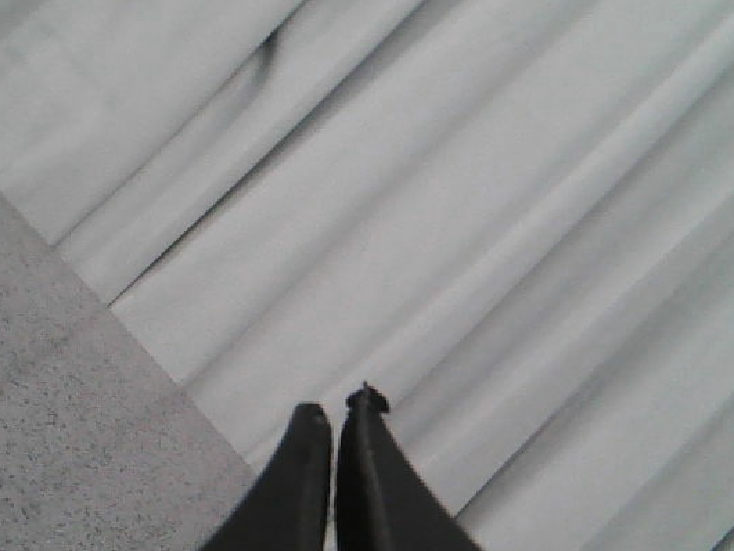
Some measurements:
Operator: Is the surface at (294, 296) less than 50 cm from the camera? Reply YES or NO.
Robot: NO
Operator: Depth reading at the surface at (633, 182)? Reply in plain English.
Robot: The surface at (633, 182) sits about 71 cm away.
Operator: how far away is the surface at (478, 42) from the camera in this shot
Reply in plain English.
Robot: About 65 cm from the camera.
